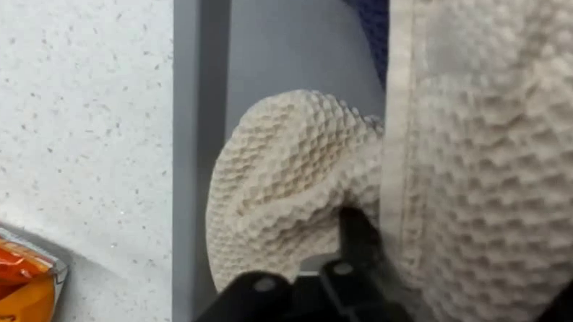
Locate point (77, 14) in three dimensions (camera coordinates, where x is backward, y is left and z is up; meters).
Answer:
(-0.262, 0.098, 0.069)

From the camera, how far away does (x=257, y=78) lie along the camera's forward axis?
0.247 m

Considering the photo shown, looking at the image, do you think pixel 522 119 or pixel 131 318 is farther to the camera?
pixel 131 318

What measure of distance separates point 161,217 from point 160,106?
6.1 centimetres

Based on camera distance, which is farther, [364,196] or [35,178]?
[35,178]

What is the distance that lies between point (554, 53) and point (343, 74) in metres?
0.131

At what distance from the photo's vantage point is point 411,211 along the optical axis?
5.55 inches

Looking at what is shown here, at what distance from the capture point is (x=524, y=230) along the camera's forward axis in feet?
0.373

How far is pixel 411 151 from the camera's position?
0.140m

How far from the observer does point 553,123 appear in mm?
109

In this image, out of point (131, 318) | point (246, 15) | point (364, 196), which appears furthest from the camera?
point (131, 318)

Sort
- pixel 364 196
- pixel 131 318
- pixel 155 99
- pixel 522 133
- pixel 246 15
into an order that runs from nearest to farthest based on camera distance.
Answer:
pixel 522 133 → pixel 364 196 → pixel 246 15 → pixel 155 99 → pixel 131 318

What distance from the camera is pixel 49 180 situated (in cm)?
29.7

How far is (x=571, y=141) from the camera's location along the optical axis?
10.8 cm

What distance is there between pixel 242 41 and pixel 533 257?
16.8cm

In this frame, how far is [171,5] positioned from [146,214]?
0.110 metres

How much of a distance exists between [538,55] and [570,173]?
0.026 metres

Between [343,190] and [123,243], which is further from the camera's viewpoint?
[123,243]

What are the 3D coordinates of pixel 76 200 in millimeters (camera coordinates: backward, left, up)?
(-297, 114, -22)

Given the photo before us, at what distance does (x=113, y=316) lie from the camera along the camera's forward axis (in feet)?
1.043

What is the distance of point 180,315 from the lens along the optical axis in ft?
0.931

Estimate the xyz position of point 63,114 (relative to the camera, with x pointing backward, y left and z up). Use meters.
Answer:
(-0.281, 0.113, 0.024)

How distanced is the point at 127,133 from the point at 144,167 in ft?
0.061
